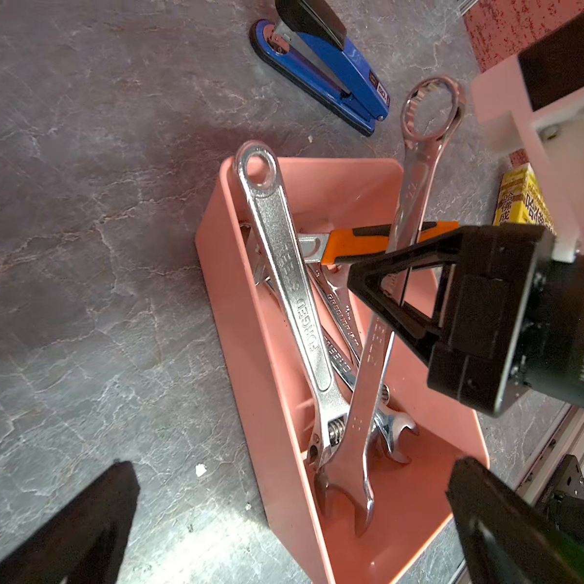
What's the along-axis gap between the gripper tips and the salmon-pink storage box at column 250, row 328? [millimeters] 88 mm
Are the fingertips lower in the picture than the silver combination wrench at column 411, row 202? Yes
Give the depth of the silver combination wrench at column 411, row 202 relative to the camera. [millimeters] 184 mm
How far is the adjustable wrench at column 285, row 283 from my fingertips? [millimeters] 116 mm
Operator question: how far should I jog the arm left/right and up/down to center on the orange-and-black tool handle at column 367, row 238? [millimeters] 52 mm to the right / 12 mm up
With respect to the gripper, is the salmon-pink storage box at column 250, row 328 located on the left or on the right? Left
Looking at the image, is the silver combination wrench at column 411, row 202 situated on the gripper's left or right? Right
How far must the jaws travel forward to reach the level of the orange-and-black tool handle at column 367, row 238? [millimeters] 163 mm
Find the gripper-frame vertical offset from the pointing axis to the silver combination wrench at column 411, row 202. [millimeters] 46 mm up
